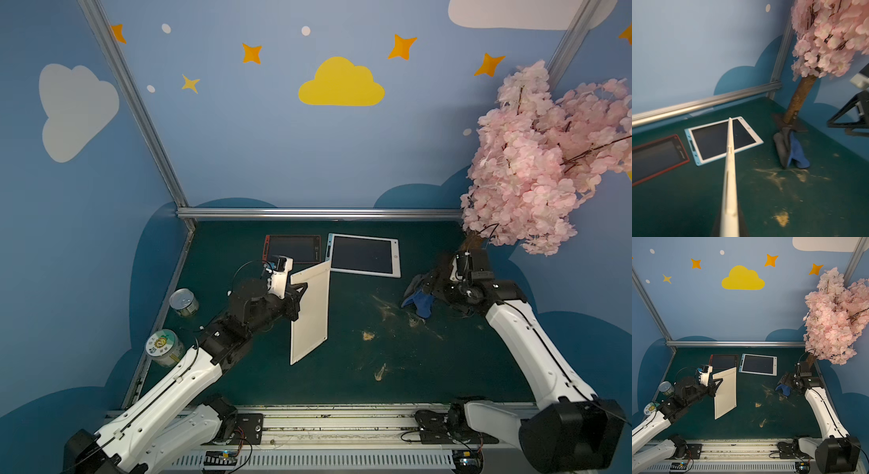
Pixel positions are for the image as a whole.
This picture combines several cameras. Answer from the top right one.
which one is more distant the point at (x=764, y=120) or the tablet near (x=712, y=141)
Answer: The point at (x=764, y=120) sits farther back.
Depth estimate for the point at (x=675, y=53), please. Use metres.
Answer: Depth: 0.425 metres.
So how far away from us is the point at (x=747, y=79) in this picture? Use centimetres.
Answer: Its depth is about 71.6 centimetres.
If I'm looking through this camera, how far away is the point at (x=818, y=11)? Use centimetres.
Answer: About 44.9 centimetres.
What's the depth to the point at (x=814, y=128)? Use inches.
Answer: The camera is 27.4 inches from the point at (x=814, y=128).
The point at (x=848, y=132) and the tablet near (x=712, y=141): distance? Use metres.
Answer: It comes to 0.398 metres.
